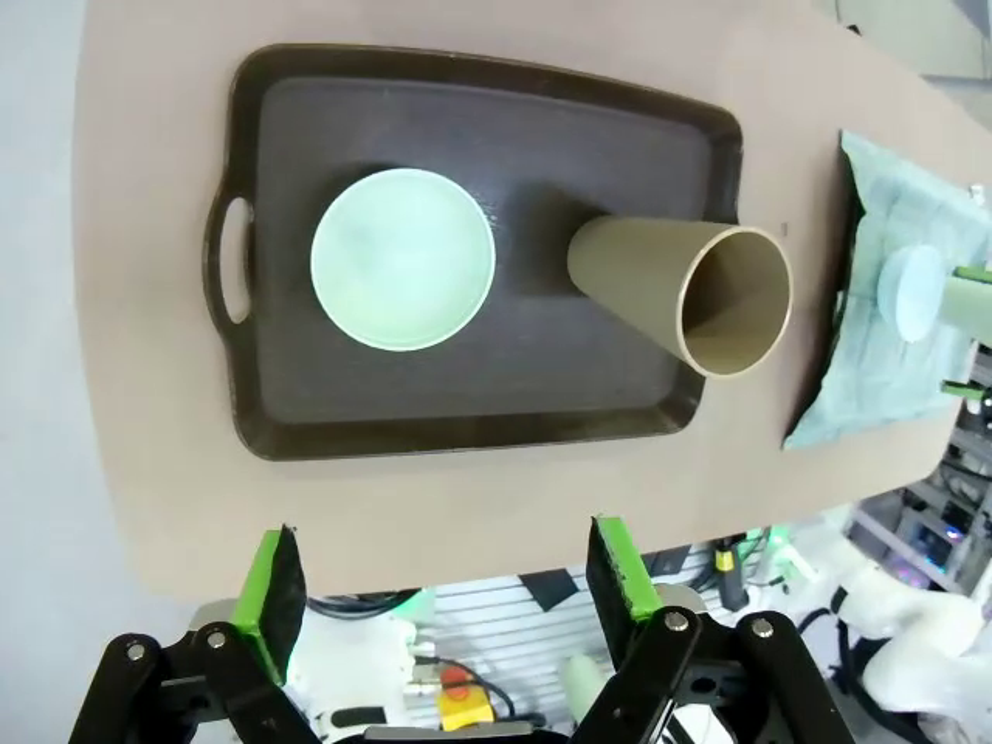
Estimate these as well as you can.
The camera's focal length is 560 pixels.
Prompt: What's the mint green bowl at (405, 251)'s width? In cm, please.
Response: 11.3 centimetres

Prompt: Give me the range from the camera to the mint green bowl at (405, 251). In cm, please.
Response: 36.8 centimetres

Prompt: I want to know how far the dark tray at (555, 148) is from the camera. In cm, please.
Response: 39.3 centimetres

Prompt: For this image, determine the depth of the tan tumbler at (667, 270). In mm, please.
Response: 289 millimetres

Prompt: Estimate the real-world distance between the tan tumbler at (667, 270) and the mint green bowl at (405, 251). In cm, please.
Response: 17.4 centimetres

